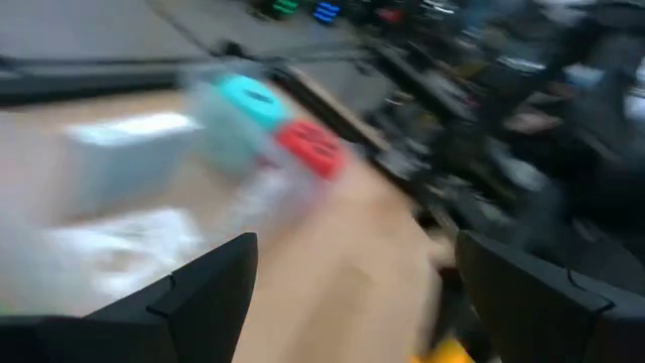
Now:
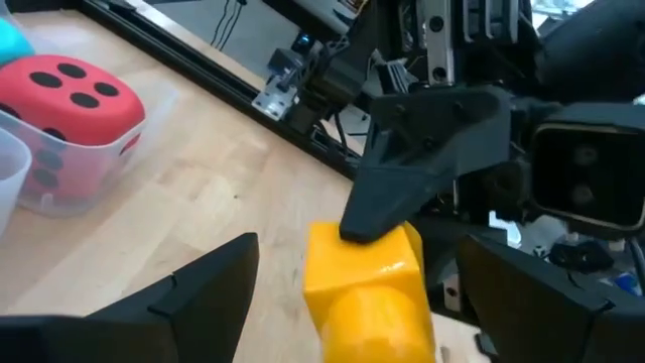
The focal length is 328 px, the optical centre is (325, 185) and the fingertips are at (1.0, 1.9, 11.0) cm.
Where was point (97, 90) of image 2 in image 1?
[325, 145]
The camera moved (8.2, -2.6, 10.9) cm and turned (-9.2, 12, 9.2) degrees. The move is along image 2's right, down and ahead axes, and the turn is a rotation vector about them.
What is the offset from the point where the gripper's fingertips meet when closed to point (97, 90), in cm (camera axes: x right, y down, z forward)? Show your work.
Match in image 1: (325, 145)
Lens distortion: small
Without the rotation = (325, 145) rotated by (9.2, -12, -9.2) degrees = (243, 95)
Parallax in x = 243 − 97 = 146 px
Pixels from centre = 243 − 325 = -82 px
Depth = (focal length × move right − pixels from centre × move ahead) / parallax = (328 × 8.2 − (-82) × 10.9) / 146 = (2689.6 − (-893.8)) / 146 = 3583.4 / 146 = 24.5 cm
Right of the camera ≈ -17.3 cm
Down from the camera ≈ -7.2 cm
From the fingertips = (right, down, depth) − fingertips = (-17.3, -7.2, 24.5) − (1.0, 1.9, 11.0) = (-18.3, -9.1, 13.5) cm
Between the fingers? no
